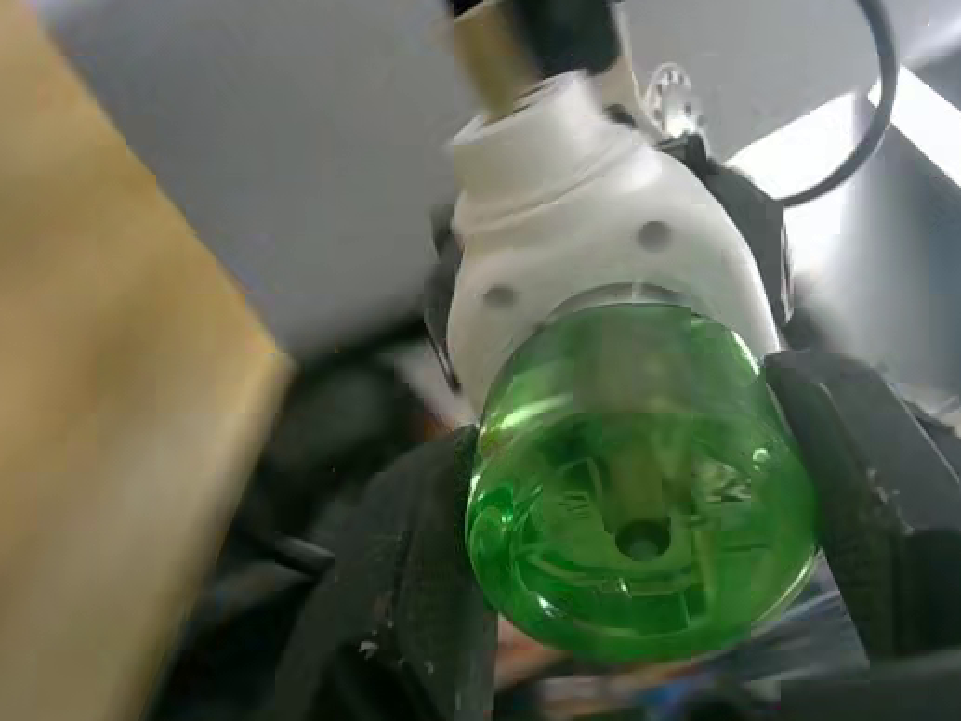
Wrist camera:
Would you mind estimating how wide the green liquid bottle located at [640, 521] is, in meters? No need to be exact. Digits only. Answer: 0.04
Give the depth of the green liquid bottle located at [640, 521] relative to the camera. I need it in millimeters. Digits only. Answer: 83
